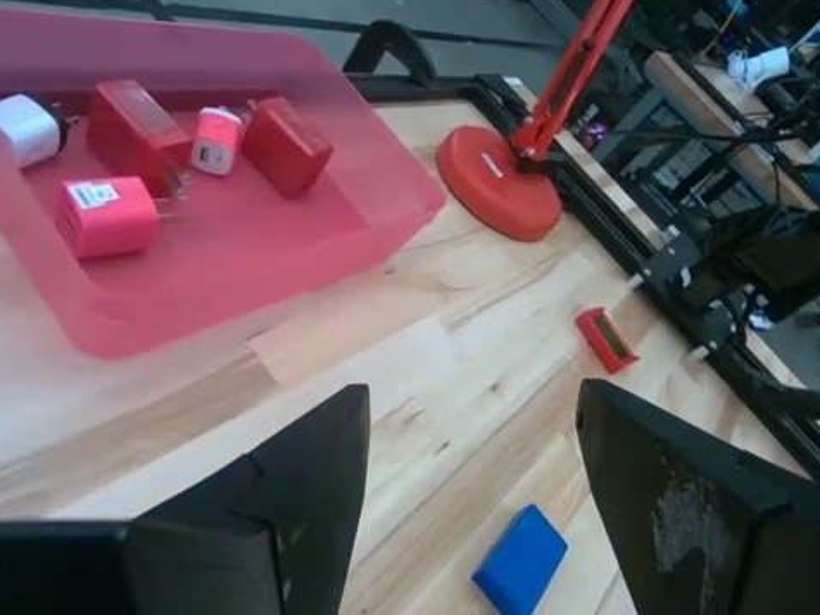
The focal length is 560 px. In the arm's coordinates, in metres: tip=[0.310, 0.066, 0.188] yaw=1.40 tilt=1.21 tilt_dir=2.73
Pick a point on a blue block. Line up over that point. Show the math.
Blue block: at (513, 577)
Going straight down, the gripper lands: below the image
Offset right in the image: about 0.159 m
Offset up in the image: about 0.053 m
Image right, in the arm's axes = (cos(yaw), sin(yaw)) = (cos(1.40), sin(1.40)) = (0.170, 0.985)
Image up, in the arm's axes = (-sin(yaw), cos(yaw)) = (-0.985, 0.170)
Move = offset right * image right + offset up * image up = 0.159 * (0.170, 0.985) + 0.053 * (-0.985, 0.170) = (-0.025, 0.166) m
Goal = tip + move = (0.310, 0.066) + (-0.025, 0.166) = (0.285, 0.232) m
Length of the move = sqrt((-0.025)^2 + 0.166^2) = 0.168 m
Lined up to begin with (within 0.02 m)? 0.168 >= 0.02, so no
